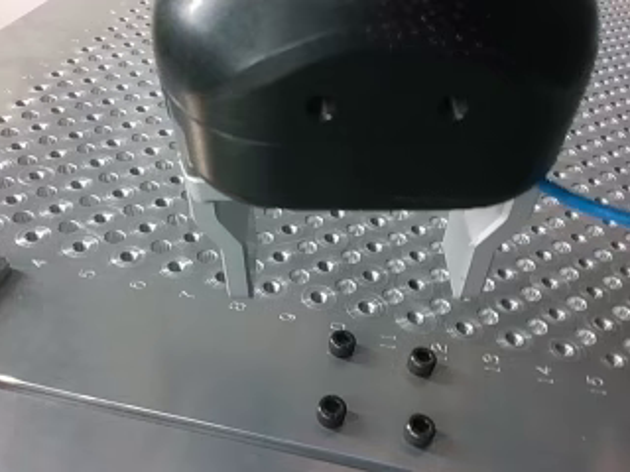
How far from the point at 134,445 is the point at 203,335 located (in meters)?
0.049

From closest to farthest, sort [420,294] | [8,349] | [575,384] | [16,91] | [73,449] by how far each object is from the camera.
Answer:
[73,449]
[8,349]
[575,384]
[420,294]
[16,91]

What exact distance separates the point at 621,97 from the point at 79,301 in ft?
1.350

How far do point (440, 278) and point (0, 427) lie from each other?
0.178 meters

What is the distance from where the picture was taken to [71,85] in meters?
0.351

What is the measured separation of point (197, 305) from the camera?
230 millimetres

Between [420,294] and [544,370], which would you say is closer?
[544,370]

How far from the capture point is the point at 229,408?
19.6cm

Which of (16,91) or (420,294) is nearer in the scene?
(420,294)

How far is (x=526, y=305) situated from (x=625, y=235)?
9.3 cm

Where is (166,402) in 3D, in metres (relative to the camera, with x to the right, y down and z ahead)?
(-0.049, 0.055, 0.195)

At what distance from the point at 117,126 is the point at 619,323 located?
26.4 cm

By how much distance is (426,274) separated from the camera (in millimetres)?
263

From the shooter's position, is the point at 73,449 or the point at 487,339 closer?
the point at 73,449

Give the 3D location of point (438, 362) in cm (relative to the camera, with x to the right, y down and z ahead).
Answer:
(4.6, 4.8, 22.5)

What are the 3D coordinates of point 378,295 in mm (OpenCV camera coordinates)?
(27, 25, 249)

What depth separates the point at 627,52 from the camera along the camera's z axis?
0.537m

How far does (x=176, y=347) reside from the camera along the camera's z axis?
213 mm

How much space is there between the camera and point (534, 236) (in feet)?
0.973

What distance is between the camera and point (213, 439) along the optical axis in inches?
7.34

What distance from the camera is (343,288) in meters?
0.250

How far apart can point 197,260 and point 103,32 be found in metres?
0.243

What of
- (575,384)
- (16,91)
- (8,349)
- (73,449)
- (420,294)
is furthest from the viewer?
(16,91)
